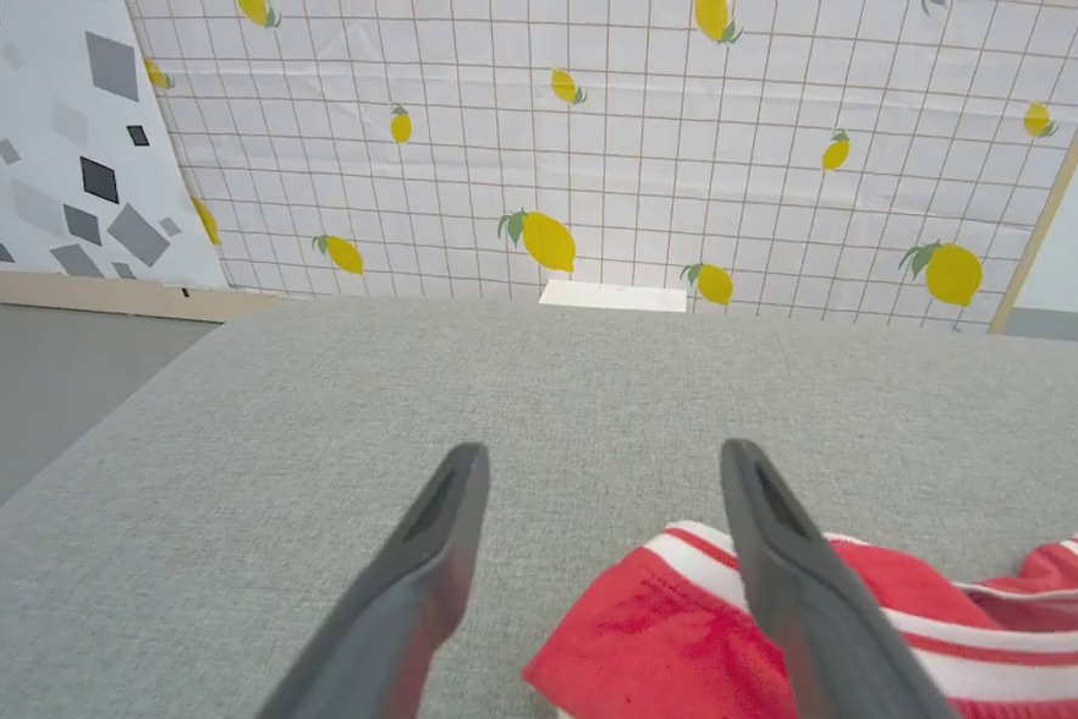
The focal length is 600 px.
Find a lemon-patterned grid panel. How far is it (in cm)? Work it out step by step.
Position in the image: (598, 148)
Edges: (180, 165), (1072, 165)
Apparent size = 1072 - 180 = 892 px
Real size ~ 125.5 cm
Distance = focal length * real size / apparent size = 600 * 125.5 / 892 = 84.4 cm
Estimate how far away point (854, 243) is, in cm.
83.8
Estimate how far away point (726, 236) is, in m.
0.857
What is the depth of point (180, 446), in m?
0.296
